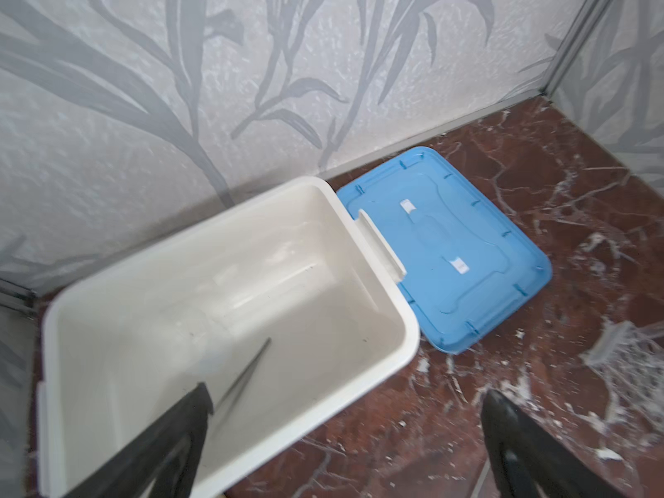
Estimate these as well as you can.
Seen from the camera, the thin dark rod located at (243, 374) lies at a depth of 42 centimeters.
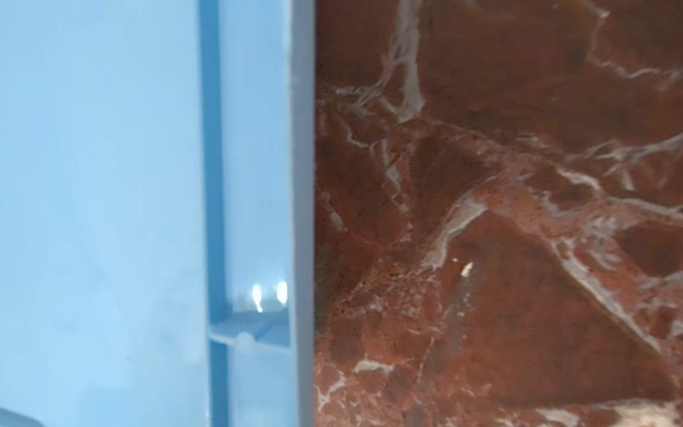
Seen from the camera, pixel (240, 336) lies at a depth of 9 centimeters.
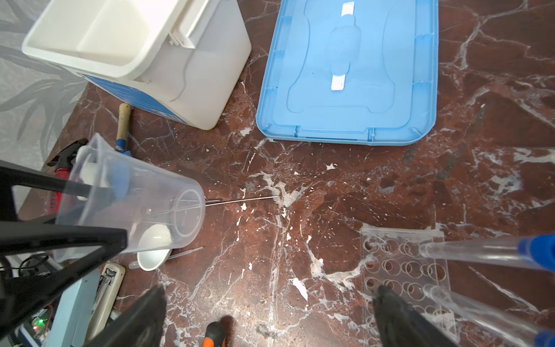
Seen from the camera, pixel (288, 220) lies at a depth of 30 centimeters.
